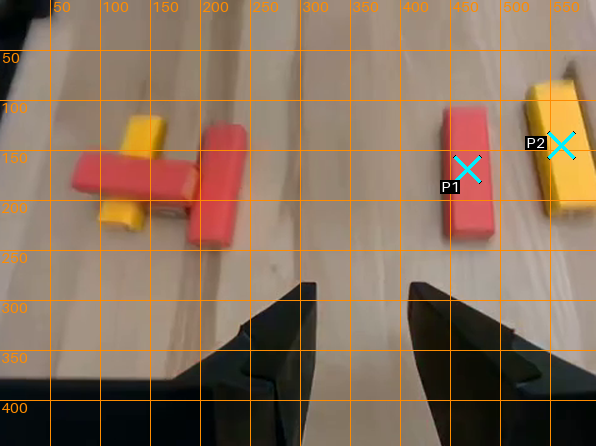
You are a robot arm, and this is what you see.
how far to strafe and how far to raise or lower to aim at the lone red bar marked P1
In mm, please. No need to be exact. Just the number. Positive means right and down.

+64, -9

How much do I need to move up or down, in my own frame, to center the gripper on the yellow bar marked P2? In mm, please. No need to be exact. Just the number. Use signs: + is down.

-22

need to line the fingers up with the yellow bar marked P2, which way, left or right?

right

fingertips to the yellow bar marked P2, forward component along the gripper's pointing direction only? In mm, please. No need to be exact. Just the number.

118

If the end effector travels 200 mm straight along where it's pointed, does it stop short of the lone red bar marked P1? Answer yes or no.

no

